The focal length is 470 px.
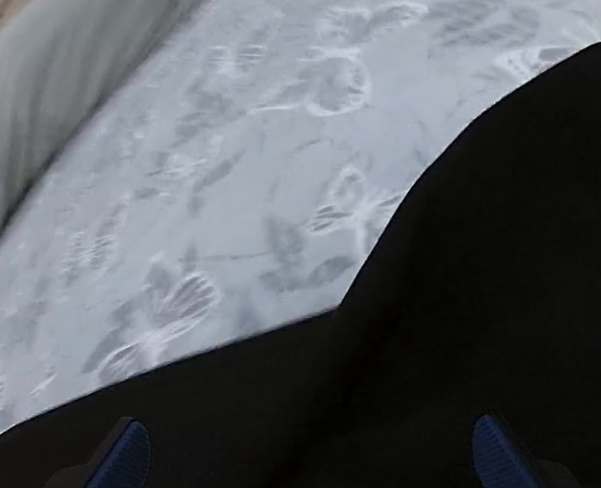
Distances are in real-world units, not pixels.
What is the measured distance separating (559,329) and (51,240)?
2.080 feet

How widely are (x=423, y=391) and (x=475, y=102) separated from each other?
0.163 m

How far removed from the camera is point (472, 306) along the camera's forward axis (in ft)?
0.575

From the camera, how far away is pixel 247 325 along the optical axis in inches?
10.32

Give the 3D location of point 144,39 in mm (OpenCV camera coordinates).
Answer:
(-285, -381, 776)

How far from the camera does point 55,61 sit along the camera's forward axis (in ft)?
2.397

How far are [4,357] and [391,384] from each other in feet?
1.821

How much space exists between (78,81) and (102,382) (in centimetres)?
65.6

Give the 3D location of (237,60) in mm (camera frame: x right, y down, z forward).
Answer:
(-71, -207, 496)

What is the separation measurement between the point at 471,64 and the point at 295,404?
22.1 centimetres

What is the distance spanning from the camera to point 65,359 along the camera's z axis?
1.284ft

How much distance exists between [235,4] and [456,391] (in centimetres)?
65.7

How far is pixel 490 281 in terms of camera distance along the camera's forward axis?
175 mm

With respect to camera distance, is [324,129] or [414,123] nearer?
[414,123]

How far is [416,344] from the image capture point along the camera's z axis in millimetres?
181

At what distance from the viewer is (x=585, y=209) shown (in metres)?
0.166

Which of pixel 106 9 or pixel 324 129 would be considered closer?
pixel 324 129

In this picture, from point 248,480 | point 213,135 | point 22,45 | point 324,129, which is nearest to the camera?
point 248,480

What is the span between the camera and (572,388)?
0.140 metres

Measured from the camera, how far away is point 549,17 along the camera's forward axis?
0.795ft

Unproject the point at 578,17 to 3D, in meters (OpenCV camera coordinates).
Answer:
(0.168, -0.144, 0.227)

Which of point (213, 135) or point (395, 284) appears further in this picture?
point (213, 135)

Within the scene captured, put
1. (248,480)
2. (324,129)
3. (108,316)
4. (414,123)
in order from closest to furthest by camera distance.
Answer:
(248,480), (414,123), (324,129), (108,316)
